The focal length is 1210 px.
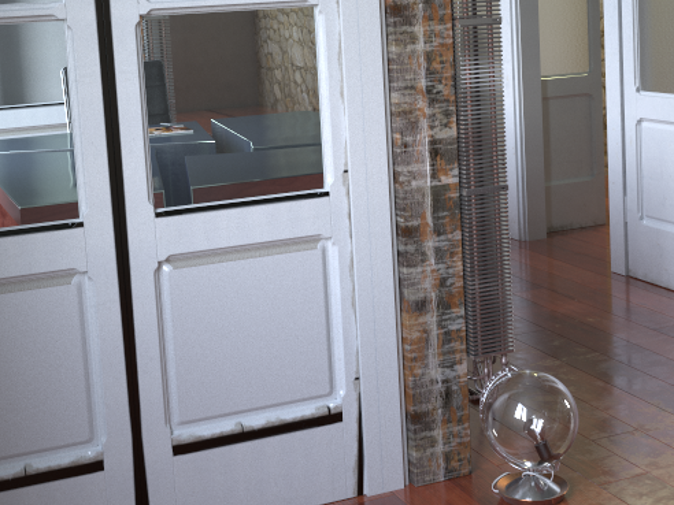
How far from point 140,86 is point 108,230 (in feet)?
1.01

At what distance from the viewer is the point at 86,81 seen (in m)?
2.49

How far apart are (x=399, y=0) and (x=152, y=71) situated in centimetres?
58

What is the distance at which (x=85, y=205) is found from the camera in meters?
2.54

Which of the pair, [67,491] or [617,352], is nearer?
[67,491]

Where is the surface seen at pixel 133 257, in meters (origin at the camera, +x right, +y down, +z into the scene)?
(-0.43, 0.01, 2.59)

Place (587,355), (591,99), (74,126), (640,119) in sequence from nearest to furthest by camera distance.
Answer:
1. (74,126)
2. (587,355)
3. (640,119)
4. (591,99)

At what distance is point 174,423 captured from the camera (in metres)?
2.71

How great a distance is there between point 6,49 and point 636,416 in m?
1.90

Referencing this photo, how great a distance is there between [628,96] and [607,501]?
2188mm

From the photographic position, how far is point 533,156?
542 cm

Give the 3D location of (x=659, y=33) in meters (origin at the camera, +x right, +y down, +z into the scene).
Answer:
(1.18, -0.80, 4.36)

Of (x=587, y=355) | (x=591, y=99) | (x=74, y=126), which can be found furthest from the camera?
(x=591, y=99)

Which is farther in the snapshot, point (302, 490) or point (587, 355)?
point (587, 355)

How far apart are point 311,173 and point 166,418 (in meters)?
0.62

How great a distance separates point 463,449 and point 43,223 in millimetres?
1140

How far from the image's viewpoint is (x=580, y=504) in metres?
2.78

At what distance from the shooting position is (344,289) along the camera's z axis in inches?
110

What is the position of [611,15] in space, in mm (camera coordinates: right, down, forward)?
(1056, -909, 4574)

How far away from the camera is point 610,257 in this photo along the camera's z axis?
5.07 metres

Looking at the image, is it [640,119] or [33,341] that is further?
[640,119]

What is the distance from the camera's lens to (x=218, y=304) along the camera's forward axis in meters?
2.69

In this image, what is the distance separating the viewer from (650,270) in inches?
182
